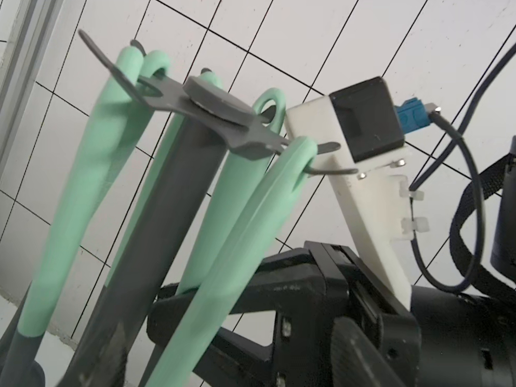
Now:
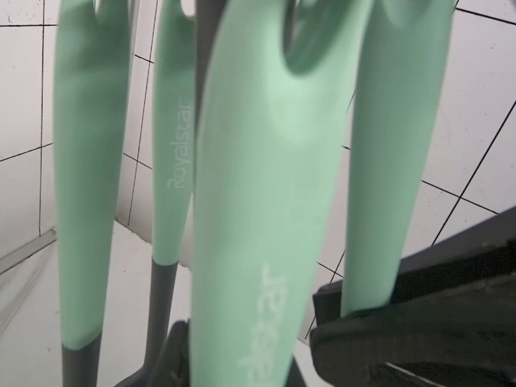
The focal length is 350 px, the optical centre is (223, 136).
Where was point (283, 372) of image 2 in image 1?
moved
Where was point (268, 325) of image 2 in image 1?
moved
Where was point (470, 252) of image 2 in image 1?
moved
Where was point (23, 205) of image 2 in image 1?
out of view
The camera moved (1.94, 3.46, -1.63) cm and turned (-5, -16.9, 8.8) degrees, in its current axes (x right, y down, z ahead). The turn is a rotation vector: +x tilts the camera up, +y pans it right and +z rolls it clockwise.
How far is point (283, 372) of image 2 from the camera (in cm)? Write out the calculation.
Match in image 1: it moved, so can't triangulate
Estimated depth ≈ 7.0 cm
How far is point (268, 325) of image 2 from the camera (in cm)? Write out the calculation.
Match in image 1: it moved, so can't triangulate
Estimated depth ≈ 6.8 cm
